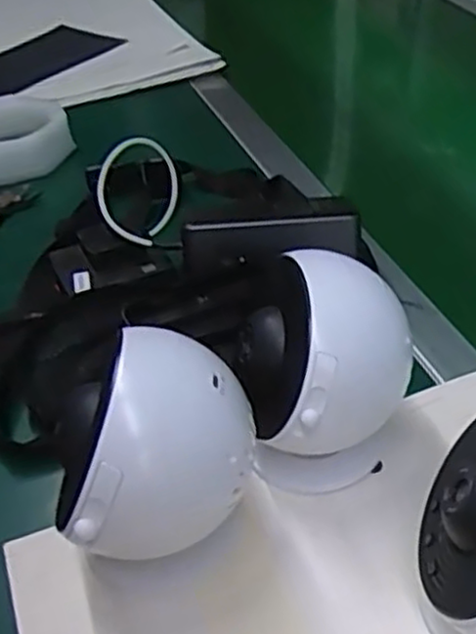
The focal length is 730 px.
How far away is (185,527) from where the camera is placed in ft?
1.089

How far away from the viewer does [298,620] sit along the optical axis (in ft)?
1.146

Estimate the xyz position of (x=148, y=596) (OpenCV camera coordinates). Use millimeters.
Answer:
(-45, 142, 367)

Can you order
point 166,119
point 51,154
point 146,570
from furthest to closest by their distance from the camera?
point 166,119, point 51,154, point 146,570

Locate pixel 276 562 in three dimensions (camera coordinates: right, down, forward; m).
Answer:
(0.020, 0.129, 0.375)

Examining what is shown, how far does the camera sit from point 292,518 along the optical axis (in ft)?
1.291

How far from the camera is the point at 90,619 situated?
0.360 m

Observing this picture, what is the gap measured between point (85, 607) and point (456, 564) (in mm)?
189

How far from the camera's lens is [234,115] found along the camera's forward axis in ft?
3.014

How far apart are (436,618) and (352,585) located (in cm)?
4.6

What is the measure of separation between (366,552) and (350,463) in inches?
2.23

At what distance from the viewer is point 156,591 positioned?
36.9 cm

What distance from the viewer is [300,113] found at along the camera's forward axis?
1438 millimetres

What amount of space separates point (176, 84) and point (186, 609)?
660 millimetres

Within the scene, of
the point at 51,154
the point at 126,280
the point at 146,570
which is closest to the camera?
the point at 146,570

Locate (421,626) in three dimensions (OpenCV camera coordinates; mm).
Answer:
(89, 150, 336)

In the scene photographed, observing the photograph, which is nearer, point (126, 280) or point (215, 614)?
point (215, 614)

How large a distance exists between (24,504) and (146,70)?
653mm

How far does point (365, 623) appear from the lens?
1.126ft

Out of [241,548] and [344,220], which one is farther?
[344,220]

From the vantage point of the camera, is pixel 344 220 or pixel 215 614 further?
pixel 344 220

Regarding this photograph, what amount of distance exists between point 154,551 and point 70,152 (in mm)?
516

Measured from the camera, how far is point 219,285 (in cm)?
50.9
